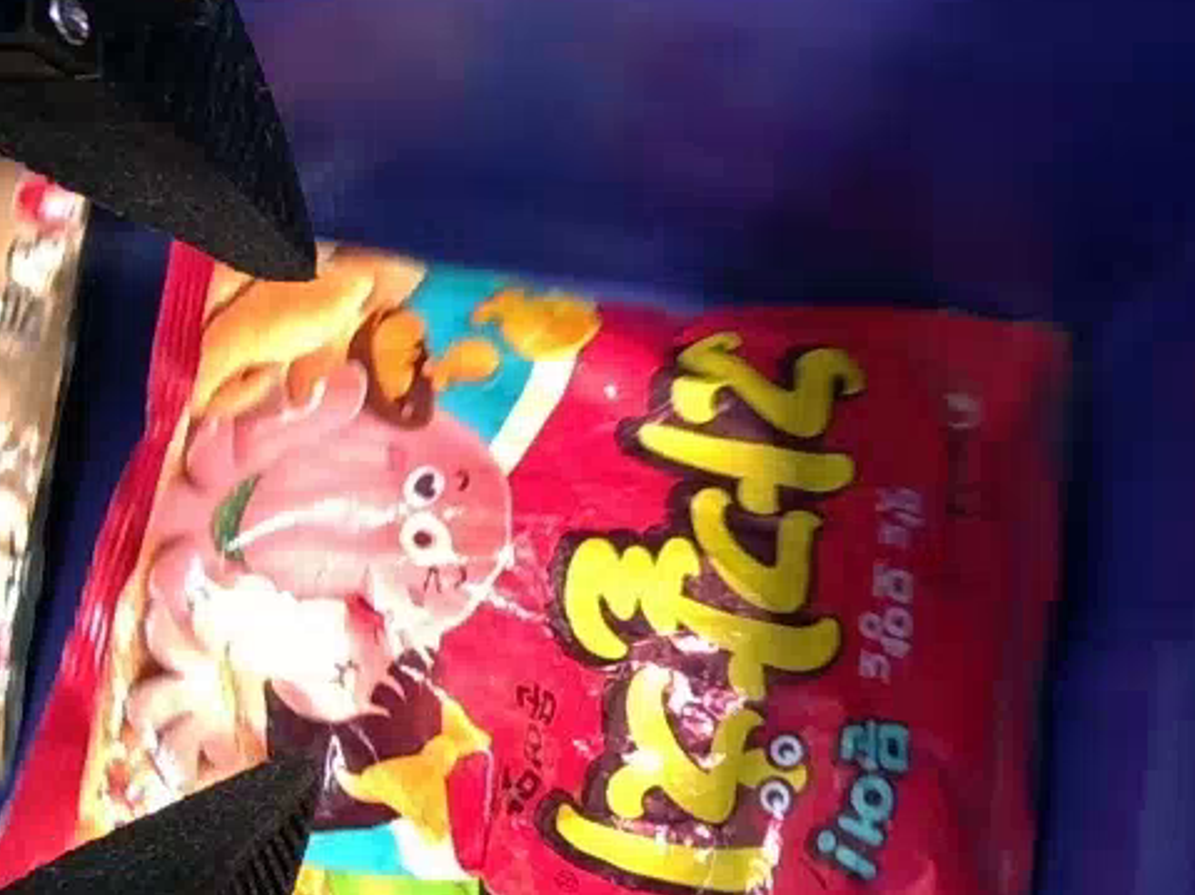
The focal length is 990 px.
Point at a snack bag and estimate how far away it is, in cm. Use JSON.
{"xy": [639, 609], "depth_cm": 20.8}
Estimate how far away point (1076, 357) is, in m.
0.249
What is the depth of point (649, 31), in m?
0.184
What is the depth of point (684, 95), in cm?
20.0
